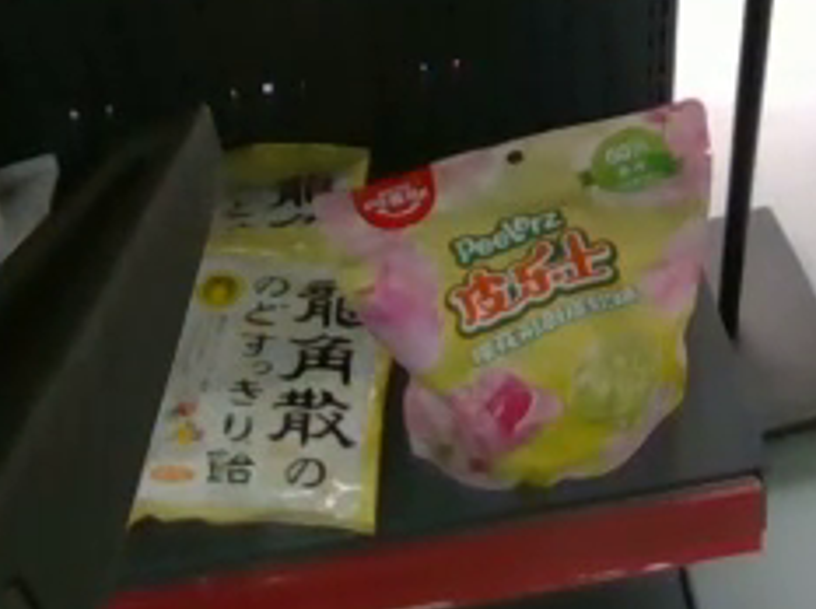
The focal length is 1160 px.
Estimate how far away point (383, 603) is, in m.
0.606
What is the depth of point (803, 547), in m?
1.047
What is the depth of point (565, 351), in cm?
55.6
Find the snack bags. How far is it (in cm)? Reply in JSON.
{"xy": [541, 313], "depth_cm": 54.3}
